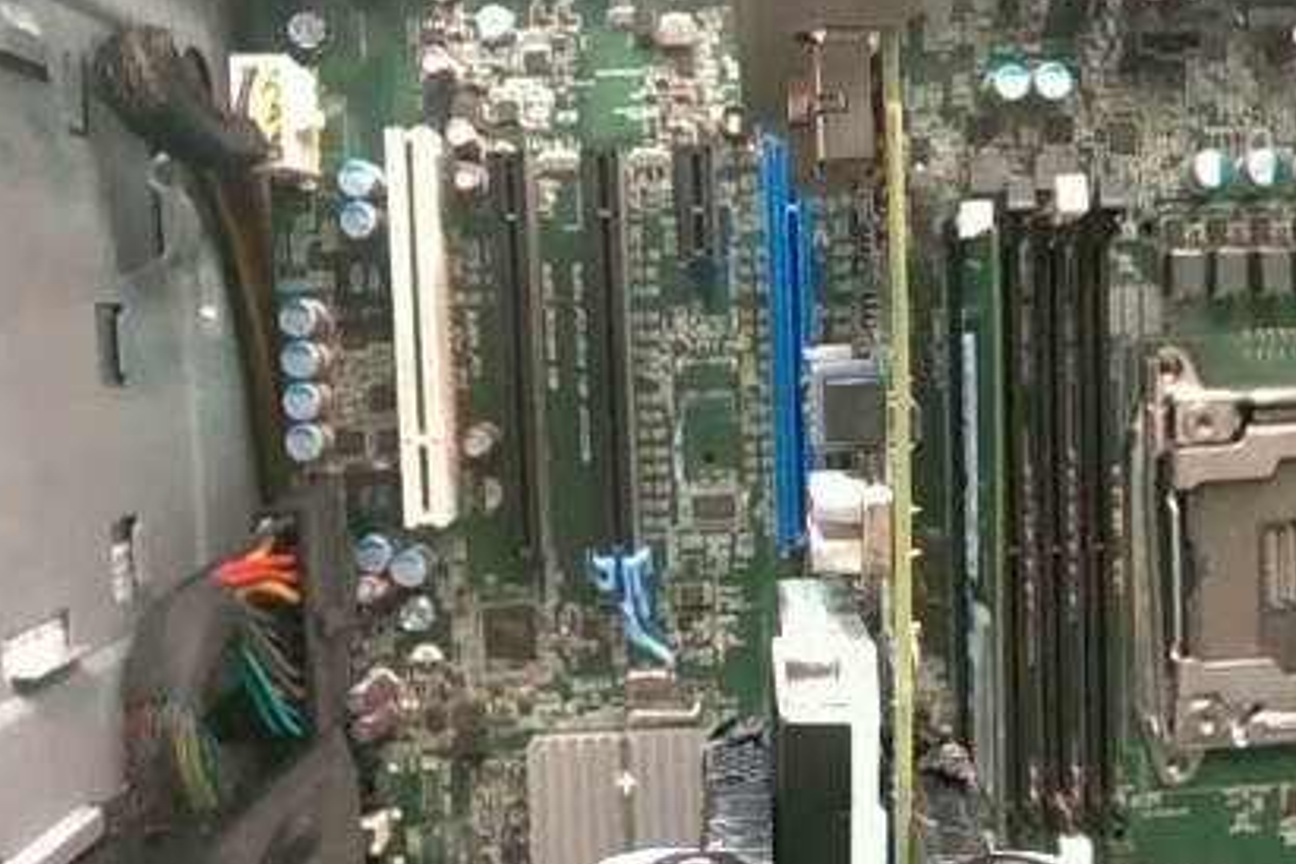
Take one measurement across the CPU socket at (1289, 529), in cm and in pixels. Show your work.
Actual size ≈ 8.3 cm
Opposite edges: (1286, 389), (1295, 742)
Size in the image = sqrt((1295 - 1286)^2 + (742 - 389)^2) = 353 px
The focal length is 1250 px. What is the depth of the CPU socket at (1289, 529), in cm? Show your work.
Distance from the camera = focal length * actual size / size in the image = 1250 * 8.3 / 353 = 29.4 cm
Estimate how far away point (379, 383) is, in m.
0.280
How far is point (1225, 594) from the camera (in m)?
0.289
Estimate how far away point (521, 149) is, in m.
0.278
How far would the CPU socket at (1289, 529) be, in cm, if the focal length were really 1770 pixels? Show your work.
Distance from the camera = focal length * actual size / size in the image = 1770 * 8.3 / 353 = 41.6 cm
